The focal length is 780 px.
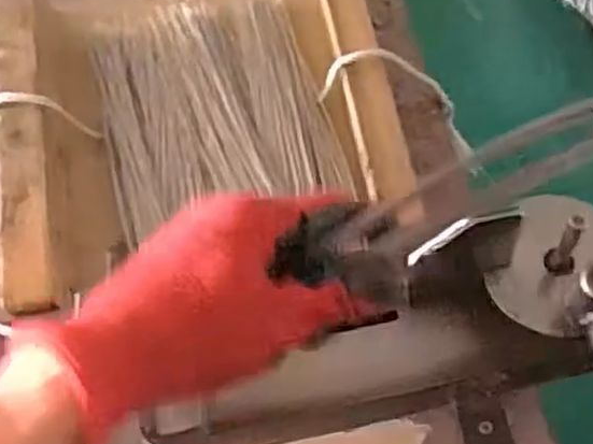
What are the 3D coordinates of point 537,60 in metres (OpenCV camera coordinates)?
(0.535, -0.358, 1.668)

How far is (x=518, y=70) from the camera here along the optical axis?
1.709 m

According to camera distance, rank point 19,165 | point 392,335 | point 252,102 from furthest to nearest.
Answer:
1. point 252,102
2. point 19,165
3. point 392,335

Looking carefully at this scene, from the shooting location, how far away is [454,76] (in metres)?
1.819

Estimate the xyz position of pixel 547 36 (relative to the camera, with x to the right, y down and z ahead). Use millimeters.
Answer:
(548, -406, 1641)

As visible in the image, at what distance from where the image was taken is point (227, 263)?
0.315 metres

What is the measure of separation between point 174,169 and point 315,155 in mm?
102

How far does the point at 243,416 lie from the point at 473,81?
1487 millimetres

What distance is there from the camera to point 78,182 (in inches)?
22.79

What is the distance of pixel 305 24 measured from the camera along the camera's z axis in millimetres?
627

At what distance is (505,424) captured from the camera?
0.480 meters

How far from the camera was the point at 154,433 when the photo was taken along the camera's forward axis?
0.432 m

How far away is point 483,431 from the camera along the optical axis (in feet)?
1.574

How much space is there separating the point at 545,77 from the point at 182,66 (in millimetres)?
1241

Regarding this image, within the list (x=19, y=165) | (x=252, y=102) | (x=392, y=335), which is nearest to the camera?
(x=392, y=335)

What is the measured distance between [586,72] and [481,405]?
1248 millimetres

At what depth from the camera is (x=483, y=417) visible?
0.482 metres

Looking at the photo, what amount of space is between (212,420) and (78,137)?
0.244m

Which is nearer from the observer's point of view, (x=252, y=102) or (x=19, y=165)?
(x=19, y=165)

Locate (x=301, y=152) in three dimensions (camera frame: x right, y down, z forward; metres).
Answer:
(0.006, -0.051, 0.572)

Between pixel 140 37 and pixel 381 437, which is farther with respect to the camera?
pixel 140 37

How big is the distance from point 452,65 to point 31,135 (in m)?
1.418

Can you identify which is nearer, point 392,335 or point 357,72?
point 392,335
